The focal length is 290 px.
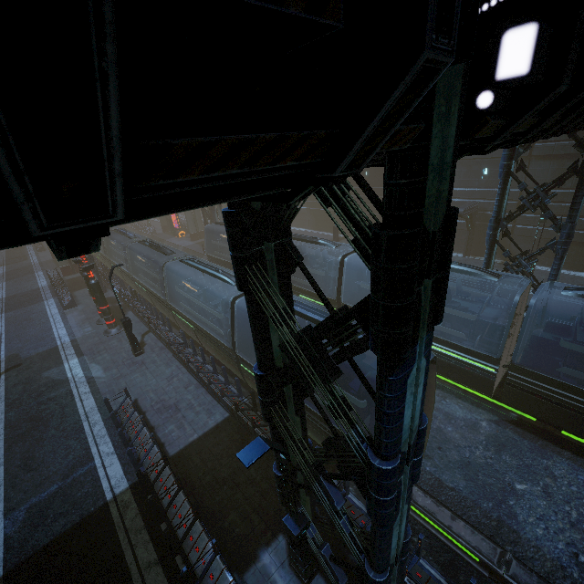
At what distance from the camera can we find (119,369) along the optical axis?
1695 centimetres

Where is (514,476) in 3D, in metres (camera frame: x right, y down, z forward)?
(8.13, 6.76, 10.69)

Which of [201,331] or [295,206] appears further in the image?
[201,331]

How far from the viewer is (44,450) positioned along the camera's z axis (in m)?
12.4

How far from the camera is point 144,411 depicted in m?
13.8

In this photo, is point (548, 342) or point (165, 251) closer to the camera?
point (548, 342)

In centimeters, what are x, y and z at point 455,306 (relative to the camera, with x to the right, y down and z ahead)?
(711, 61, 1268)

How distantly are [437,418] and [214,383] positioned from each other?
1043 centimetres

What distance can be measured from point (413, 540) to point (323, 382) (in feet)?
28.6

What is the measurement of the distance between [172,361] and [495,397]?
54.7 ft

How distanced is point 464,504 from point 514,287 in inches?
657

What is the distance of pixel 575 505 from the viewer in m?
9.72

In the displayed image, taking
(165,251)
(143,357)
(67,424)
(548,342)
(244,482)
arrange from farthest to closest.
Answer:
(165,251), (143,357), (67,424), (548,342), (244,482)

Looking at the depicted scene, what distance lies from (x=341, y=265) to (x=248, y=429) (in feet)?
32.0

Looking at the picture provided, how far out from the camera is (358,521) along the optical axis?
8438 mm

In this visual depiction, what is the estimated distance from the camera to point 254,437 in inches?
462

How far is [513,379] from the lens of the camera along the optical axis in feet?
37.7

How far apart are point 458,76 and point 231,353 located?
13.8 m

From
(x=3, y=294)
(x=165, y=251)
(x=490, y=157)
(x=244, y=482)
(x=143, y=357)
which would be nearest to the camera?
(x=244, y=482)

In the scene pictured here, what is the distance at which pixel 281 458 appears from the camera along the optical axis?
5977mm

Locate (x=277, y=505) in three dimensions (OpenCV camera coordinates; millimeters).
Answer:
(-464, 7013, 9570)

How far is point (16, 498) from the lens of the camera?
34.9ft
